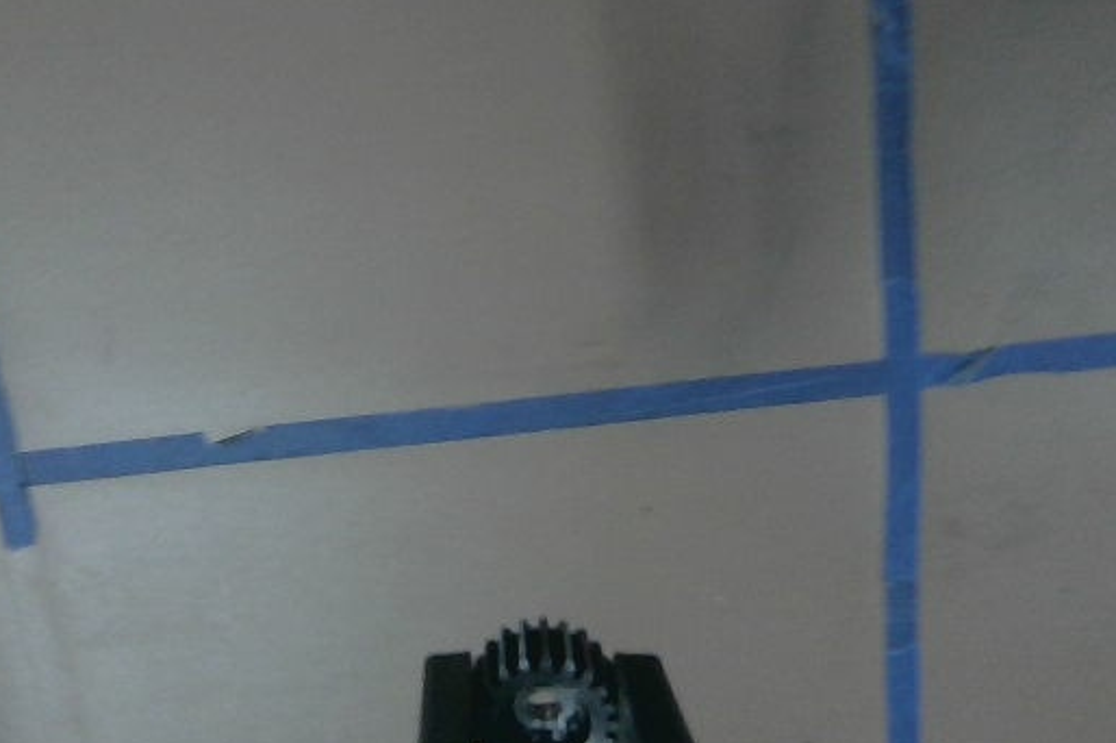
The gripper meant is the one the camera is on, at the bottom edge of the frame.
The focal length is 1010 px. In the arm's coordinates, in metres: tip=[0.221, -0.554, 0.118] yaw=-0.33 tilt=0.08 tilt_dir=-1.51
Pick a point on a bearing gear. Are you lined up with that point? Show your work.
Bearing gear: at (546, 709)
Where the gripper would land: (496, 482)
Offset right in the picture ≈ -0.001 m
Offset up in the picture ≈ 0.012 m (measured parallel to the ground, though from here the point appears below the landing spot)
Picture right, in the arm's axes = (cos(yaw), sin(yaw)) = (cos(-0.33), sin(-0.33)) = (0.946, -0.324)
Picture up, in the arm's axes = (-sin(yaw), cos(yaw)) = (0.324, 0.946)
Move = offset right · picture right + offset up · picture up = -0.001 · (0.946, -0.324) + 0.012 · (0.324, 0.946) = (0.003, 0.012) m
Target = tip + move = (0.221, -0.554) + (0.003, 0.012) = (0.224, -0.542) m
Length of the move = √(0.003² + 0.012²) = 0.012 m
Lined up (within 0.02 m)? 0.012 < 0.02, so yes
